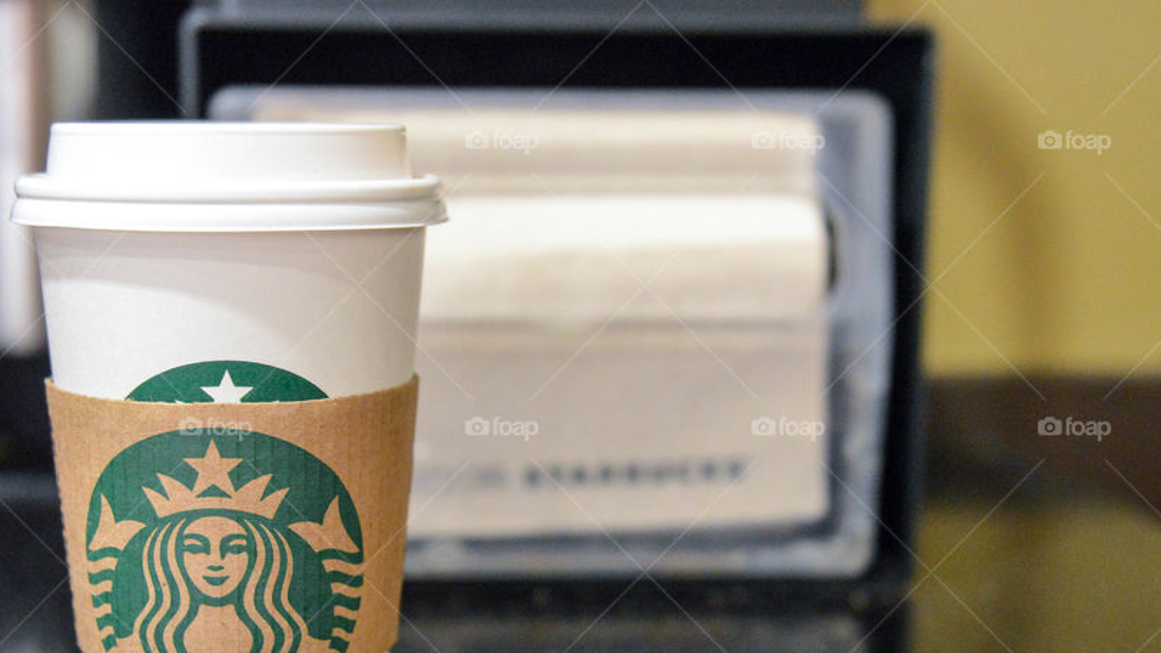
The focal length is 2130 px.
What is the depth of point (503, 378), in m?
0.631
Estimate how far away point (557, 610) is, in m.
0.646
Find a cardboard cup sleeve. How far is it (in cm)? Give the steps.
Position in the image: (235, 534)
Endpoints: (66, 537), (404, 531)
Size in the image = √((404 − 66)² + (537 − 531)²) = 338 px
Real size ≈ 7.4 cm
Depth = focal length × real size / size in the image = 2130 × 7.4 / 338 = 46.6 cm
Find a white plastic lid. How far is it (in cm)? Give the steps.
Position in the image: (226, 176)
Endpoints: (20, 181), (437, 181)
Size in the image = 437 − 20 = 417 px
Real size ≈ 8.8 cm
Depth = focal length × real size / size in the image = 2130 × 8.8 / 417 = 44.9 cm
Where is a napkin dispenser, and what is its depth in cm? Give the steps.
Position in the image: (646, 327)
Endpoints: (239, 86), (881, 533)
Size in the image = √((881 − 239)² + (533 − 86)²) = 782 px
Real size ≈ 23.3 cm
Depth = focal length × real size / size in the image = 2130 × 23.3 / 782 = 63.5 cm
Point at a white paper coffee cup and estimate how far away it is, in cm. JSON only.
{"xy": [231, 300], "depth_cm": 45.3}
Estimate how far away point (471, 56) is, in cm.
63.8
